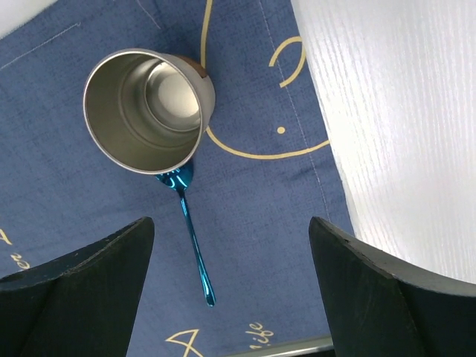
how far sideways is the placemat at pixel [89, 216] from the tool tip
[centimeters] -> 15.6 centimeters left
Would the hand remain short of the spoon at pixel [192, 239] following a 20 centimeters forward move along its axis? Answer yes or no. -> No
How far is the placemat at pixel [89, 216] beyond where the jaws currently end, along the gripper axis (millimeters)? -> 92 millimeters
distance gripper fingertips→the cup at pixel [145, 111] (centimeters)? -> 15.0 centimeters
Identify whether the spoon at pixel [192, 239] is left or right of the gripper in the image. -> Left
